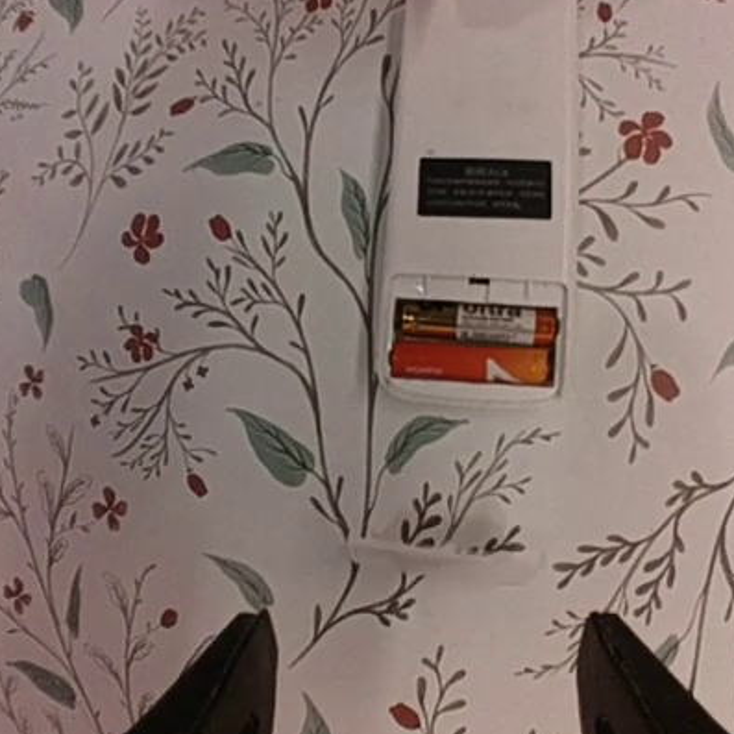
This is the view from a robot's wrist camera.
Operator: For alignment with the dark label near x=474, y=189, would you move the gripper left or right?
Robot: Right
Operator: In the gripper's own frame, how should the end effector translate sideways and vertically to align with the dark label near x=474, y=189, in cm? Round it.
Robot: Right by 1 centimetre, up by 5 centimetres
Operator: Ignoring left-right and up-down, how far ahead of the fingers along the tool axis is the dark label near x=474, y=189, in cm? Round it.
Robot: 11 centimetres
